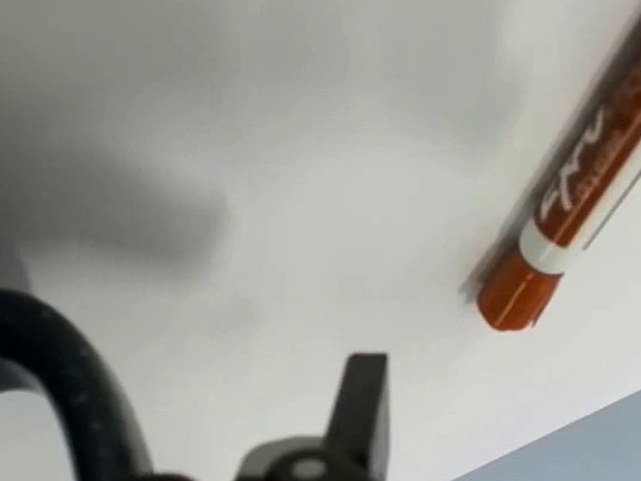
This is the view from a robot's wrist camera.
Operator: Which is farther away in this picture, the spot at pixel [302, 288] or the spot at pixel [421, 373]?
Robot: The spot at pixel [421, 373]
Operator: camera to the marker at [617, 149] distance pls
[centimeters]
Robot: 19.6 centimeters
Operator: Find the distance between the marker at [617, 149] and the spot at pixel [408, 137]. [centimeters]
Robot: 5.2 centimeters
Operator: How far off is the spot at pixel [363, 51] from whoever took this picture? [centimeters]
Robot: 15.9 centimeters
Operator: Give the 3D distance separating the spot at pixel [302, 288] and the spot at pixel [363, 51]. [centimeters]
Robot: 6.7 centimeters
Operator: Calculate the distance from the spot at pixel [344, 435] to the spot at pixel [421, 373]. [centimeters]
Robot: 14.5 centimeters
Operator: What's the camera's distance to the spot at pixel [532, 315]? [centimeters]
Robot: 24.1 centimeters
